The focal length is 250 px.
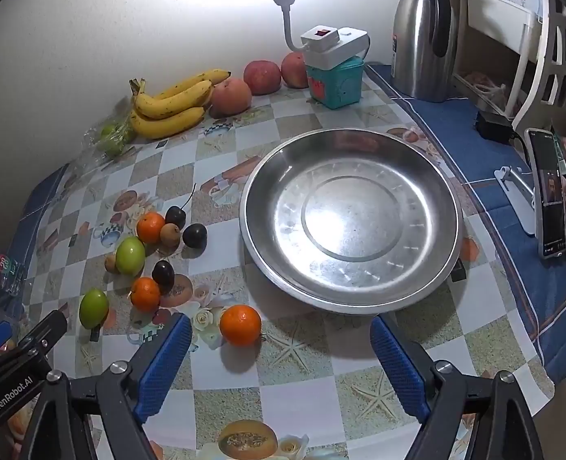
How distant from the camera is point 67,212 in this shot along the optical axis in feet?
1.241

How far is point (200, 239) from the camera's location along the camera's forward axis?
0.266 meters

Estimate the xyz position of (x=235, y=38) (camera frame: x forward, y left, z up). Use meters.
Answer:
(0.409, 0.098, 0.408)

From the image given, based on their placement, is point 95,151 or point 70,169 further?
point 70,169

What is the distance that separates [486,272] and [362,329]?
0.521 feet

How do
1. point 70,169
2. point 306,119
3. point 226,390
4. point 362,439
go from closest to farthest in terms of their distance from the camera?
point 362,439, point 226,390, point 306,119, point 70,169

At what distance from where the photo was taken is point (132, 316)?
24.3 cm

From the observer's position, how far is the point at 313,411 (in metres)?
0.170

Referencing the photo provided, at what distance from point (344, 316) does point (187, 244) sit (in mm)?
185

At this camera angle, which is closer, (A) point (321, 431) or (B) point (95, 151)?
(A) point (321, 431)

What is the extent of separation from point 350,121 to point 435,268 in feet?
0.871

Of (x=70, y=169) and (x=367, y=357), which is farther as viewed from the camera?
(x=70, y=169)

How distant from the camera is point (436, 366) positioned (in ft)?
0.213

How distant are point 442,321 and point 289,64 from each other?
18.86 inches

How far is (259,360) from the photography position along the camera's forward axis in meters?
0.204

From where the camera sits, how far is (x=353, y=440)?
0.148 meters

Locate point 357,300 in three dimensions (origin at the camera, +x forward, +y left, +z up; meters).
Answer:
(0.205, -0.065, -0.061)

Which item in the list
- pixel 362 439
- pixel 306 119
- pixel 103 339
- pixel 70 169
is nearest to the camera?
pixel 362 439

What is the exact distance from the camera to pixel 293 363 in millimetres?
198

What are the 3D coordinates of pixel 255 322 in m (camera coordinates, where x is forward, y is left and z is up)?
(0.200, 0.023, -0.077)

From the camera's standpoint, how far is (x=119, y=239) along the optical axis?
0.312 meters

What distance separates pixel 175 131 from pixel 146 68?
20.8 centimetres

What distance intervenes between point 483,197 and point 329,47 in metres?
0.293
